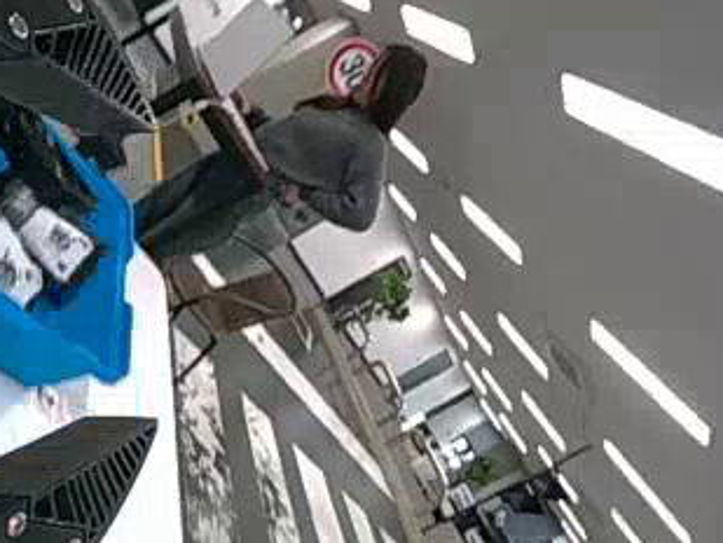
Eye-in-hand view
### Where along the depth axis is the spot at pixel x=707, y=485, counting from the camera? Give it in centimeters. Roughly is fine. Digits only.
388

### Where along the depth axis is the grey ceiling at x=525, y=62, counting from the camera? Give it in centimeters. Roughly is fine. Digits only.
335

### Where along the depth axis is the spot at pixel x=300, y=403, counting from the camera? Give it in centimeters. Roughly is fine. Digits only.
455

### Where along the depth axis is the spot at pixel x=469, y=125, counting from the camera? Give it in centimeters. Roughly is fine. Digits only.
460

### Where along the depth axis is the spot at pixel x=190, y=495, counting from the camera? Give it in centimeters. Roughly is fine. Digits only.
205

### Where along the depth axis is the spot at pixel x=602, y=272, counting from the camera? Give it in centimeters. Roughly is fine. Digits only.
381

